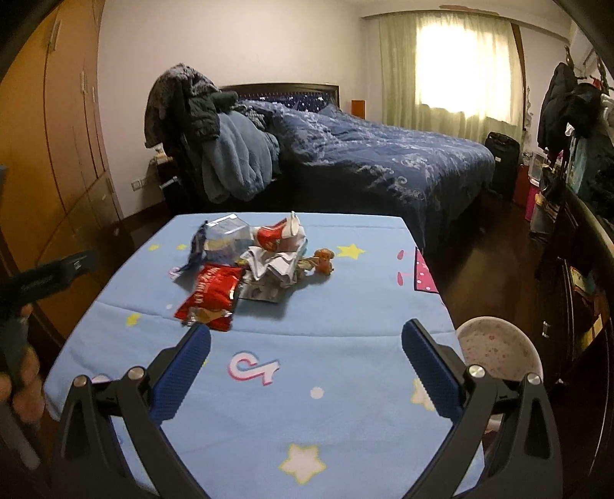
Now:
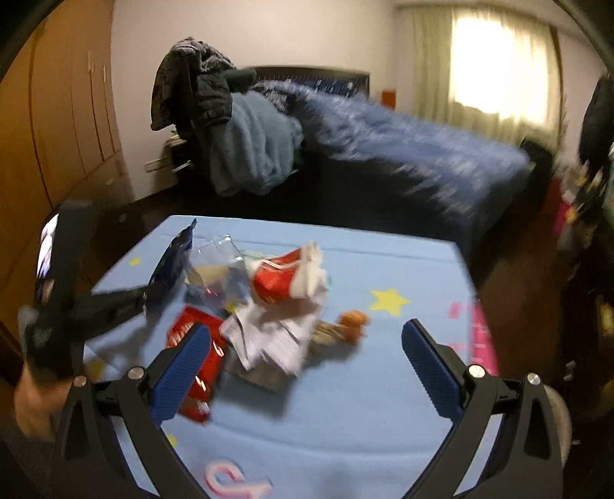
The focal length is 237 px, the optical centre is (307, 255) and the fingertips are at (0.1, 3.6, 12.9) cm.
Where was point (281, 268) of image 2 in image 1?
[274, 229]
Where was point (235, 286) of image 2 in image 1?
[240, 249]
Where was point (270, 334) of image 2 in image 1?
[271, 260]
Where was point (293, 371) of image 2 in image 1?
[289, 277]
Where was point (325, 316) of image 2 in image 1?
[305, 254]
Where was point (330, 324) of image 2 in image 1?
[308, 258]
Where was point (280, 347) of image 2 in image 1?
[278, 264]
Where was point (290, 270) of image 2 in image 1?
[280, 228]
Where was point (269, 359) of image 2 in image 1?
[273, 269]
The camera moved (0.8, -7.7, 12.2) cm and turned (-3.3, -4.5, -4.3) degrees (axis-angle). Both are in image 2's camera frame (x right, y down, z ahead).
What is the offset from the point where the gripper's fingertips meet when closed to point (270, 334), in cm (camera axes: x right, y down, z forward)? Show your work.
Match in image 1: (271, 260)
Lens distortion: small
Without the rotation = (271, 260) rotated by (3.3, 4.5, 4.3) degrees = (290, 244)
Parallax in y = 244 - 334 = -90 px
Pixels from centre = 244 - 255 = -11 px
Depth = (focal length × move down - pixels from centre × move ahead) / parallax = (237 × (-7.7) - (-11) × 12.2) / (-90) = (-1824.9 - (-134.2)) / (-90) = -1690.7 / (-90) = 18.8 cm
Right of the camera ≈ -3.1 cm
Down from the camera ≈ 6.6 cm
From the fingertips = (right, down, depth) - fingertips = (-3.1, 6.6, 18.8) - (0.1, 3.6, 12.9) = (-3.2, 3.0, 5.9) cm
Between the fingers? no
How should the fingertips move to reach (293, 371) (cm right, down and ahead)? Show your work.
Match in image 1: (289, 277)
Lens distortion: too large to triangulate
Depth ≈ 15.8 cm
Right of the camera ≈ -1.1 cm
Down from the camera ≈ 8.5 cm
From the fingertips = (right, down, depth) - fingertips = (-1.1, 8.5, 15.8) - (0.1, 3.6, 12.9) = (-1.2, 4.9, 2.9) cm
Between the fingers? no
